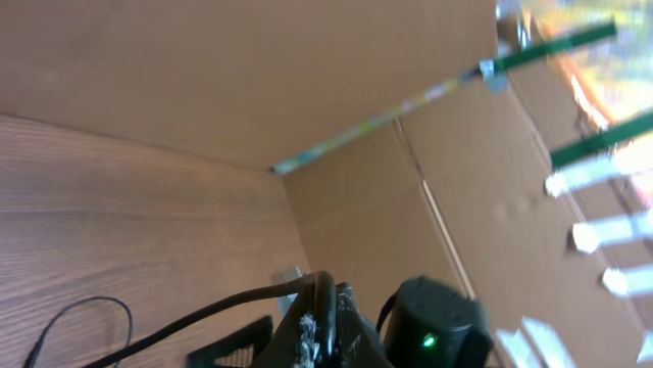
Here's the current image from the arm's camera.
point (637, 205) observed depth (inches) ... 28.9
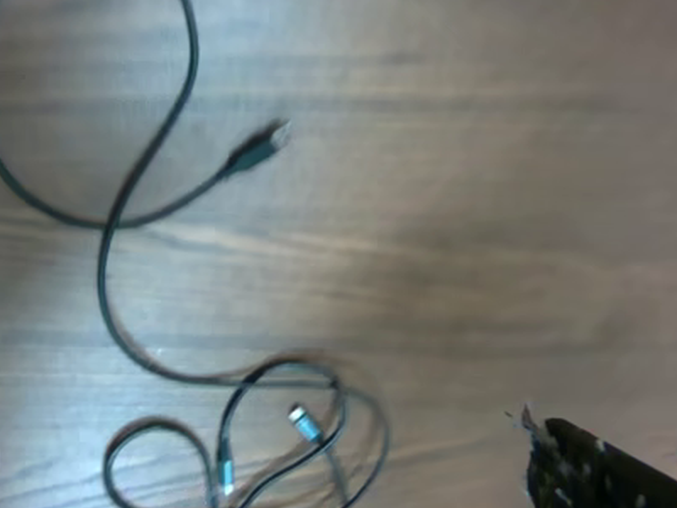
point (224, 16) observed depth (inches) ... 11.7
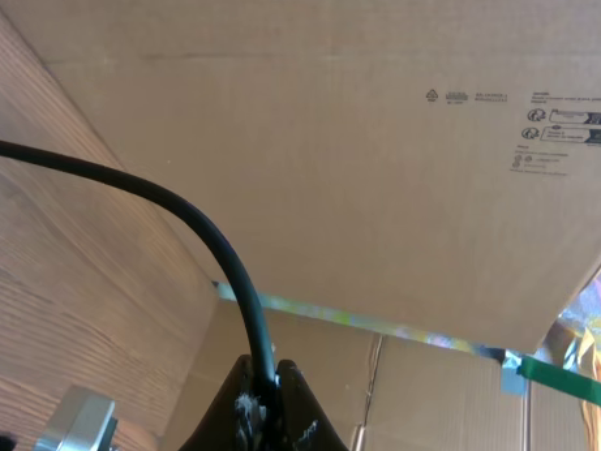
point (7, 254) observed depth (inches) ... 21.6
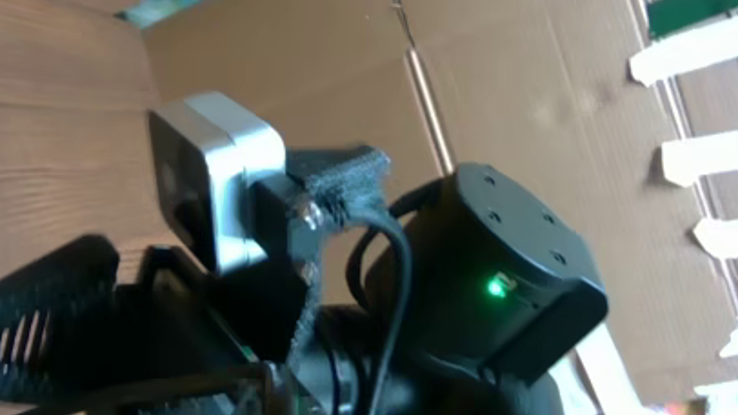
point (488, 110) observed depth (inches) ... 35.7
